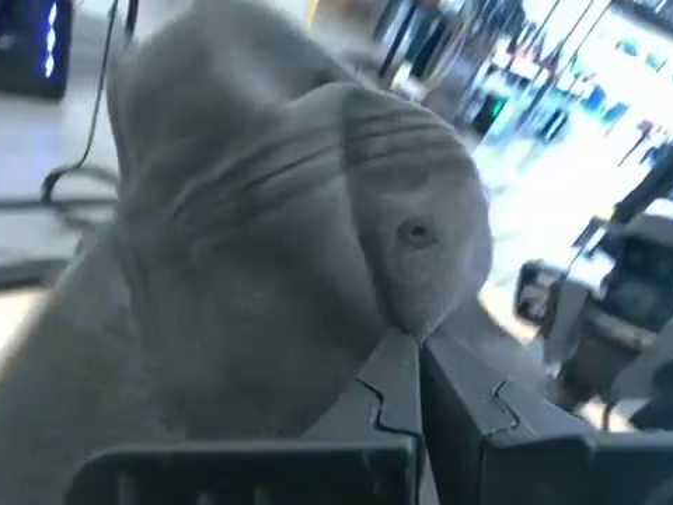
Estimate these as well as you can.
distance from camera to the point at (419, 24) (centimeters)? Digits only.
400.9

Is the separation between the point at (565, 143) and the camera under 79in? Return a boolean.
false

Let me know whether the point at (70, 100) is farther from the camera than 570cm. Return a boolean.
false

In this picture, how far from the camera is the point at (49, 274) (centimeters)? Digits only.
45.7

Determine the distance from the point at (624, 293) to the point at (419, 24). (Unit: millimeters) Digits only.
4250

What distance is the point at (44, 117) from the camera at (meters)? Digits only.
2.162

